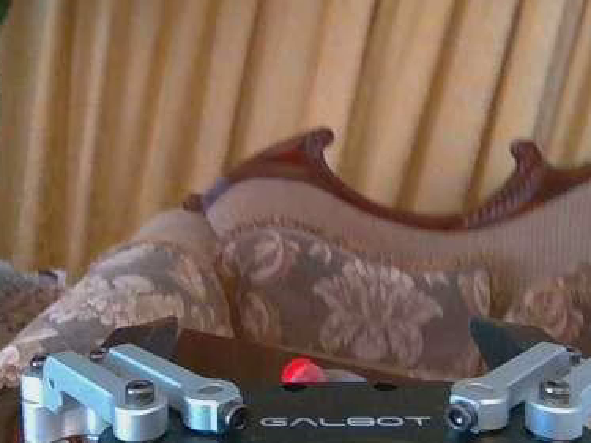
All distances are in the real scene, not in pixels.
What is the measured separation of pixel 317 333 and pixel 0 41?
1556 millimetres

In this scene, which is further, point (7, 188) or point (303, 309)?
point (7, 188)

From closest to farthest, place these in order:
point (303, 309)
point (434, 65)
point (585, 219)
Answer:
point (303, 309) < point (585, 219) < point (434, 65)

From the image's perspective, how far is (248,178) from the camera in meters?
1.724

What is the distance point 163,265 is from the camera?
132.2 cm

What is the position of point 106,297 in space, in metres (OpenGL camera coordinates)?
(-0.334, -0.133, -1.105)

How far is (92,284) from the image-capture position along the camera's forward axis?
1171mm

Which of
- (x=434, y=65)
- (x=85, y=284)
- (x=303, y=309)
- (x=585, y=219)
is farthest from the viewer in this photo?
(x=434, y=65)

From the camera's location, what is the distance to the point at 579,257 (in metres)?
1.599

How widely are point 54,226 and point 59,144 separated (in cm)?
32.0

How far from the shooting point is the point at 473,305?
1.534m

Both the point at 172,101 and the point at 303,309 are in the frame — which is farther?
the point at 172,101

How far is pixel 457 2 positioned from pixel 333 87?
516mm

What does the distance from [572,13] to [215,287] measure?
5.124 feet

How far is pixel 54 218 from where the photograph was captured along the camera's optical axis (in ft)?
7.696

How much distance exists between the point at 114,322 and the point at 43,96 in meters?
1.457

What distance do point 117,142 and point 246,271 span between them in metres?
1.040

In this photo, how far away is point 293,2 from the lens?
2127 millimetres

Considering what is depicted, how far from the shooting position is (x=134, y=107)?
2241 mm

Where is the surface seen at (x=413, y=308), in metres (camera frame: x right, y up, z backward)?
(0.284, -0.207, -1.513)

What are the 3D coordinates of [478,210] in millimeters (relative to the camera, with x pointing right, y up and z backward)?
(508, 32, -1732)

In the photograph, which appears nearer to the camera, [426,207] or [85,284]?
[85,284]

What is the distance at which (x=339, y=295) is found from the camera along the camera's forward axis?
4.883 ft
